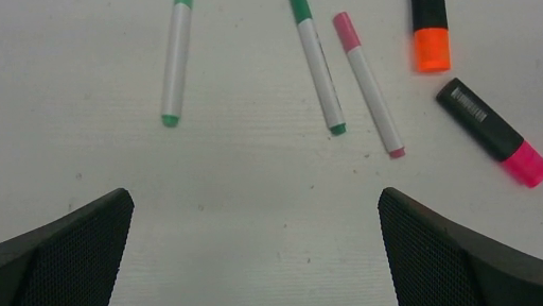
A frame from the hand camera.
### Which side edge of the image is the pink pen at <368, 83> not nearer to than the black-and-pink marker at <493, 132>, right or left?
right

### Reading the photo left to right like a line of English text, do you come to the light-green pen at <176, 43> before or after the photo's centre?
before

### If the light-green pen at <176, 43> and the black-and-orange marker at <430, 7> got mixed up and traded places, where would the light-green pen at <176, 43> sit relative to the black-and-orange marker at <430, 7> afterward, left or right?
right

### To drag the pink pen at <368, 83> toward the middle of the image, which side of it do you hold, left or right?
left

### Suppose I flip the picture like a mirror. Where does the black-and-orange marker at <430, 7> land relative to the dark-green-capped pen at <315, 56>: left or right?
left

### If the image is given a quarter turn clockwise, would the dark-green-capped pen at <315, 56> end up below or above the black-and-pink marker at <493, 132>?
above

